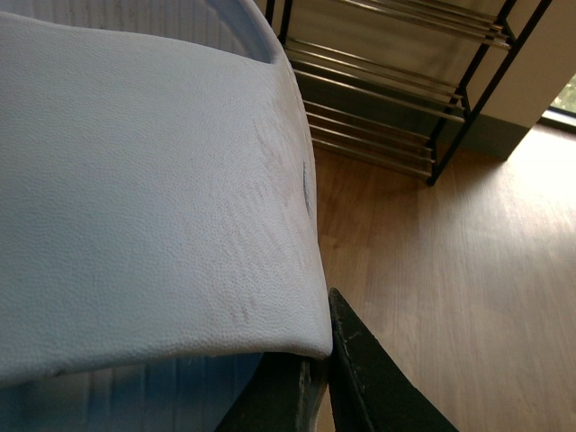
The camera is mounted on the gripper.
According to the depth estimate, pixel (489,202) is 0.896 meters from the camera.
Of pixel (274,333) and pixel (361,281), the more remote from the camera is pixel (361,281).
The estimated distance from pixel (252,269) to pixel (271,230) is 0.009 meters.
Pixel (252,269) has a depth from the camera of 0.063 meters.
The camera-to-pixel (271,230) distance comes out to 0.068 meters.
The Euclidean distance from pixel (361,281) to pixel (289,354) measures 0.624 meters.
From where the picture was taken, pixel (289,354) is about 0.066 meters away.
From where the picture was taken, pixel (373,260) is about 0.705 meters away.
